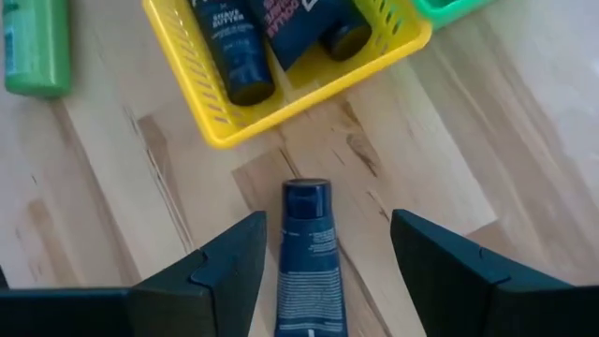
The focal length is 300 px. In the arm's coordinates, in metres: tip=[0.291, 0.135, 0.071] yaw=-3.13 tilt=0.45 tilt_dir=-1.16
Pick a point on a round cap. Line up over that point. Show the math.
Round cap: pixel (306, 192)
Going straight down, the gripper lands at: (347, 205)
Offset right in the picture: about -0.020 m
Offset up in the picture: about 0.008 m
Picture right, in the arm's axes = (cos(yaw), sin(yaw)) = (cos(-3.13), sin(-3.13)) = (-1.000, -0.012)
Picture up, in the arm's axes = (-sin(yaw), cos(yaw)) = (0.012, -1.000)
Move = offset right * picture right + offset up * picture up = -0.020 * (-1.000, -0.012) + 0.008 * (0.012, -1.000) = (0.020, -0.008) m
Target = tip + move = (0.291, 0.135) + (0.020, -0.008) = (0.311, 0.127) m
Distance to move = sqrt(0.020^2 + (-0.008)^2) = 0.022 m
Lined up before moving (within 0.02 m)? 0.022 >= 0.02, so no
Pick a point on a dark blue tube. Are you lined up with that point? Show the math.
Dark blue tube: pixel (311, 303)
Going straight down, the gripper lands at: (347, 205)
Offset right in the picture: about -0.020 m
Offset up in the picture: about -0.057 m
Picture right, in the arm's axes = (cos(yaw), sin(yaw)) = (cos(-3.13), sin(-3.13)) = (-1.000, -0.012)
Picture up, in the arm's axes = (-sin(yaw), cos(yaw)) = (0.012, -1.000)
Move = offset right * picture right + offset up * picture up = -0.020 * (-1.000, -0.012) + (-0.057) * (0.012, -1.000) = (0.019, 0.057) m
Target = tip + move = (0.291, 0.135) + (0.019, 0.057) = (0.310, 0.192) m
Distance to move = sqrt(0.019^2 + 0.057^2) = 0.060 m
Lined up (within 0.02 m)? 0.060 >= 0.02, so no
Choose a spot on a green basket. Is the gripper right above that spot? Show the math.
Green basket: pixel (444, 15)
Going straight down, the gripper lands at: (347, 205)
Offset right in the picture: about 0.046 m
Offset up in the picture: about 0.086 m
Picture right, in the arm's axes = (cos(yaw), sin(yaw)) = (cos(-3.13), sin(-3.13)) = (-1.000, -0.012)
Picture up, in the arm's axes = (-sin(yaw), cos(yaw)) = (0.012, -1.000)
Move = offset right * picture right + offset up * picture up = 0.046 * (-1.000, -0.012) + 0.086 * (0.012, -1.000) = (-0.045, -0.087) m
Target = tip + move = (0.291, 0.135) + (-0.045, -0.087) = (0.246, 0.048) m
Distance to move = sqrt((-0.045)^2 + (-0.087)^2) = 0.098 m
Lined up (within 0.02 m)? 0.098 >= 0.02, so no
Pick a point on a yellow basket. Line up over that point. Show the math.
Yellow basket: pixel (319, 76)
Going straight down, the gripper lands at: (347, 205)
Offset right in the picture: about -0.016 m
Offset up in the picture: about 0.079 m
Picture right, in the arm's axes = (cos(yaw), sin(yaw)) = (cos(-3.13), sin(-3.13)) = (-1.000, -0.012)
Picture up, in the arm's axes = (-sin(yaw), cos(yaw)) = (0.012, -1.000)
Move = offset right * picture right + offset up * picture up = -0.016 * (-1.000, -0.012) + 0.079 * (0.012, -1.000) = (0.017, -0.079) m
Target = tip + move = (0.291, 0.135) + (0.017, -0.079) = (0.308, 0.056) m
Distance to move = sqrt(0.017^2 + (-0.079)^2) = 0.081 m
Lined up before moving (within 0.02 m)? 0.081 >= 0.02, so no
